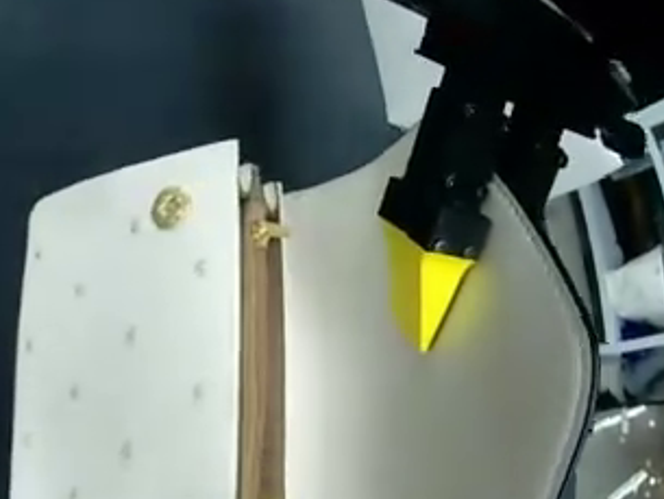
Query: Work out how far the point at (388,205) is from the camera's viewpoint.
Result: The depth is 0.143 m.
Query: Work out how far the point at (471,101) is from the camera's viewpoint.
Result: The depth is 0.124 m.
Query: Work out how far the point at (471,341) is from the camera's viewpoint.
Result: The depth is 0.134 m.
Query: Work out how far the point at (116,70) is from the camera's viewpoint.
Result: The depth is 0.307 m.
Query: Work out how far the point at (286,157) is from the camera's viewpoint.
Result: The depth is 0.370 m.
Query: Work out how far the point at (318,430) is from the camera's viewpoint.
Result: The depth is 0.180 m.
